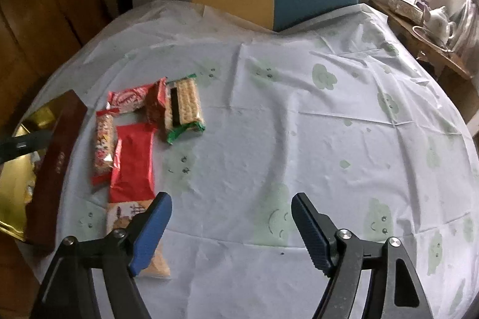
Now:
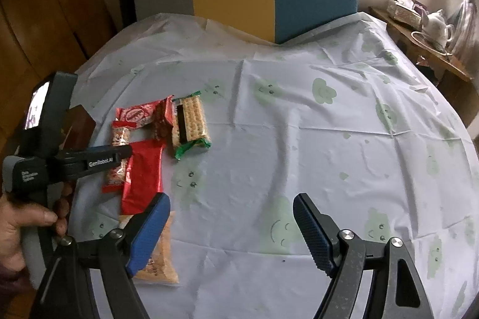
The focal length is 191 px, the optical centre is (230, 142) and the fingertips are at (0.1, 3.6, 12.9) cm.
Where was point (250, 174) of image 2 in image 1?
[245, 159]
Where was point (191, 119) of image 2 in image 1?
[185, 102]
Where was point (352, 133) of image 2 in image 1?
[353, 120]
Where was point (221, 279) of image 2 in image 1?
[214, 273]
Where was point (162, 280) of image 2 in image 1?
[152, 272]
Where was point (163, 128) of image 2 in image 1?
[156, 111]
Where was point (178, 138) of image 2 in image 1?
[171, 122]
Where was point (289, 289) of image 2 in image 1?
[286, 284]
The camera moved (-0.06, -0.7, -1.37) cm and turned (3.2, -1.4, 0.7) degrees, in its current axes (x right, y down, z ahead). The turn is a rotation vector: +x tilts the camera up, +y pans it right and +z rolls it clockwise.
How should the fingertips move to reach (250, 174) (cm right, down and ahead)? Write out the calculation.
In image 1: (245, 159)
Lens distortion: small
With the camera's turn undone = (245, 159) rotated by (-3.2, 1.4, -0.7) degrees = (250, 170)
Disparity in y = 170 - 174 = -4 px, too small to triangulate
Depth by eye ≈ 22.3 cm
Right of the camera = (x - centre x) * depth / focal length = (250 - 230) * 22.3 / 191 = 2.3 cm
Down from the camera = (y - centre y) * depth / focal length = (174 - 142) * 22.3 / 191 = 3.7 cm
Offset = (right, down, depth) - fingertips = (2.3, 3.7, 22.3) - (0.1, 3.6, 12.9) = (2.2, 0.1, 9.4) cm
Between the fingers? no
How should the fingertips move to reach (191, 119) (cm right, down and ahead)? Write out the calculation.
In image 1: (185, 102)
Lens distortion: small
With the camera's turn undone = (185, 102) rotated by (-3.2, 1.4, -0.7) degrees = (190, 114)
Disparity in y = 114 - 119 = -5 px, too small to triangulate
Depth by eye ≈ 26.2 cm
Right of the camera = (x - centre x) * depth / focal length = (191 - 230) * 26.2 / 191 = -5.3 cm
Down from the camera = (y - centre y) * depth / focal length = (119 - 142) * 26.2 / 191 = -3.2 cm
Offset = (right, down, depth) - fingertips = (-5.3, -3.2, 26.2) - (0.1, 3.6, 12.9) = (-5.4, -6.8, 13.3) cm
Between the fingers? no
